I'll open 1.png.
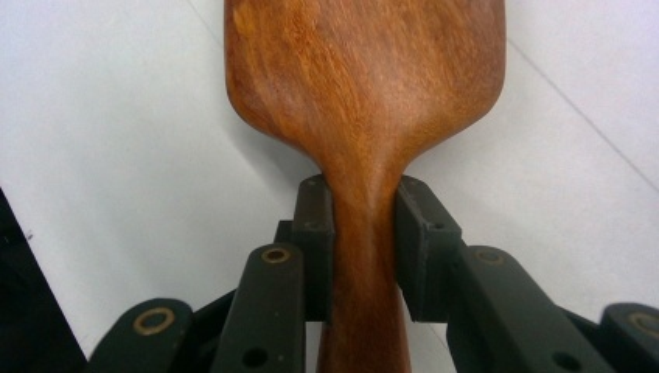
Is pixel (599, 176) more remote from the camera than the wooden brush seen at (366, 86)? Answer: yes
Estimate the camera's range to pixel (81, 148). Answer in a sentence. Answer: The camera is 0.138 metres from pixel (81, 148).
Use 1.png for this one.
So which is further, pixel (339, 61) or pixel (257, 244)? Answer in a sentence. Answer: My answer is pixel (257, 244).
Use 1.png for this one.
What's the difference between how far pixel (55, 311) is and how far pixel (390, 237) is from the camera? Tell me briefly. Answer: Roughly 0.039 metres farther from the camera.
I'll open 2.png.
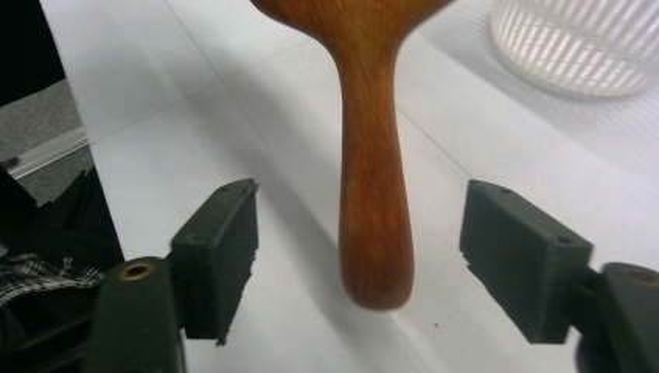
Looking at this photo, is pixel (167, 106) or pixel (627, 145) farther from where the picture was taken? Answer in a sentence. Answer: I'd go with pixel (167, 106).
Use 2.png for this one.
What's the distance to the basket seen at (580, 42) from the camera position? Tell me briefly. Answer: 0.255 metres from the camera.
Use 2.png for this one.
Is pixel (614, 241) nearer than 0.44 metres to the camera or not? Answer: yes
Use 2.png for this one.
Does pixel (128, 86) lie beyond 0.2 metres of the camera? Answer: yes
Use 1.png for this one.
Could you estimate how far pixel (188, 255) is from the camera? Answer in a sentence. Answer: The depth is 0.127 metres.
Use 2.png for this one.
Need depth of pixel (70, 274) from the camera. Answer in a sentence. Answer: Its depth is about 0.267 metres.
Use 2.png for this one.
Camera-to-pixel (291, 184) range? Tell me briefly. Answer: Maybe 0.216 metres.
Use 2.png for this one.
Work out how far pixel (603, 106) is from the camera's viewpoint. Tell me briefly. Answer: Approximately 0.228 metres.
